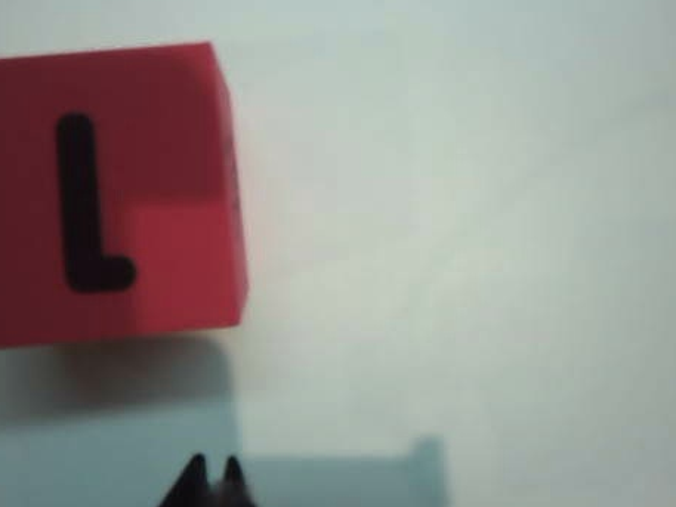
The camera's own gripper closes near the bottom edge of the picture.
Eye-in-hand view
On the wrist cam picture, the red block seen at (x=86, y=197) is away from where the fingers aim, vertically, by 2.6 centimetres up.
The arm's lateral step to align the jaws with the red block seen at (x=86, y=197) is 2.4 centimetres left.
